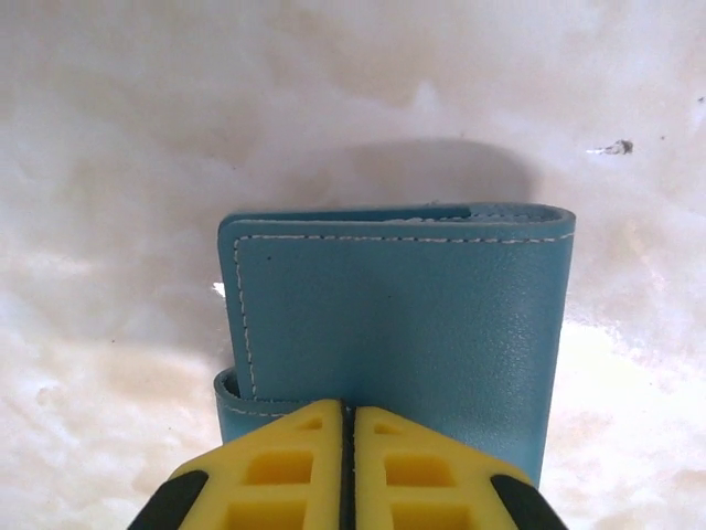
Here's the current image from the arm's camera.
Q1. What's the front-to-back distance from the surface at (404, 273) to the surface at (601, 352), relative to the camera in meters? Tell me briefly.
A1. Around 0.03 metres, I think.

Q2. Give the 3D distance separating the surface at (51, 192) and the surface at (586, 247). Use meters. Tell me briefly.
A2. About 0.13 metres apart.

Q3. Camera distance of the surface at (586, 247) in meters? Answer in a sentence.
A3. Its depth is about 0.10 metres.

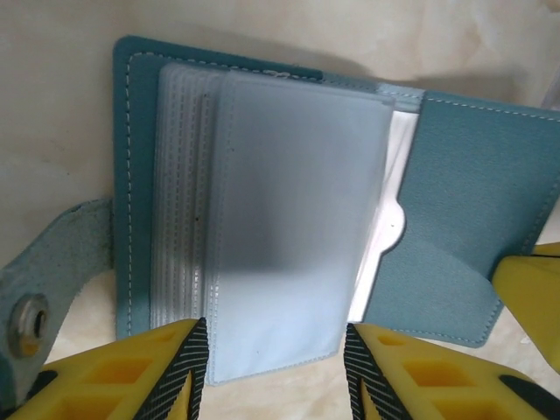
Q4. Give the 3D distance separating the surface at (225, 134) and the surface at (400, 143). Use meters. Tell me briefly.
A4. About 0.07 metres apart.

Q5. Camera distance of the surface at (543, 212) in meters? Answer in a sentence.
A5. Its depth is about 0.13 metres.

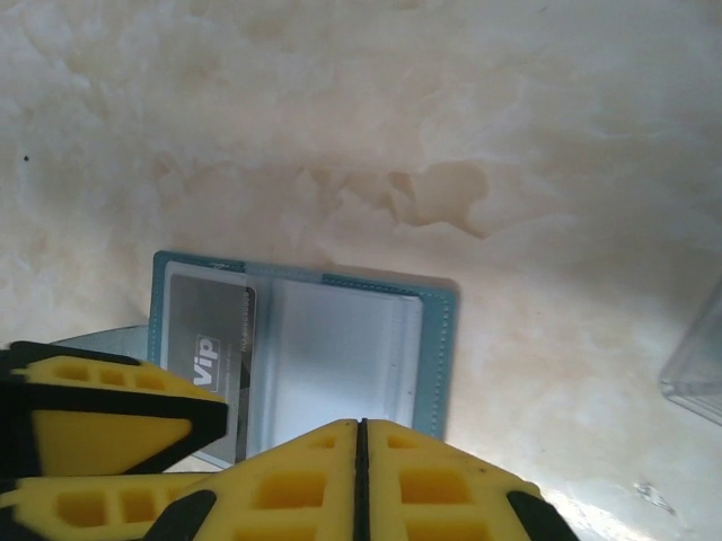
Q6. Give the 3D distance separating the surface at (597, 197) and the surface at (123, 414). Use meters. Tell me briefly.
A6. About 0.17 metres apart.

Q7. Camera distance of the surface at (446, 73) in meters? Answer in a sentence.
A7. Its depth is about 0.17 metres.

